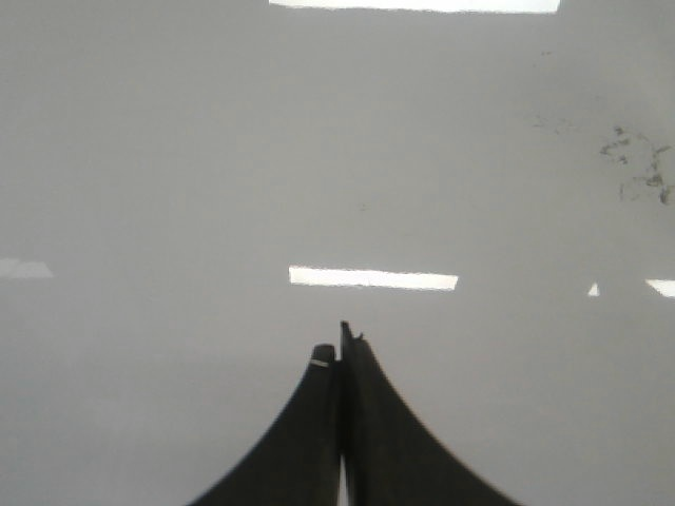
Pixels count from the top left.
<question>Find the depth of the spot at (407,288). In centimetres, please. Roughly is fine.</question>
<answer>Approx. 37 centimeters.</answer>
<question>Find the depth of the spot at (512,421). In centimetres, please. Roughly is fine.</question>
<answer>Approx. 35 centimeters.</answer>
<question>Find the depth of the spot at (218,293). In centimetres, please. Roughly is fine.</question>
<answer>Approx. 36 centimeters.</answer>
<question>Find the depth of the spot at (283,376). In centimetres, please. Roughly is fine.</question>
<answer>Approx. 36 centimeters.</answer>
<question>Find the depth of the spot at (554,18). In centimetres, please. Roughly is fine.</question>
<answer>Approx. 40 centimeters.</answer>
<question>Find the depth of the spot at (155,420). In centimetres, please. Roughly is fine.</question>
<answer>Approx. 35 centimeters.</answer>
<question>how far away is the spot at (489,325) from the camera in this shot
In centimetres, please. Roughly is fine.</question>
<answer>Approx. 36 centimeters.</answer>
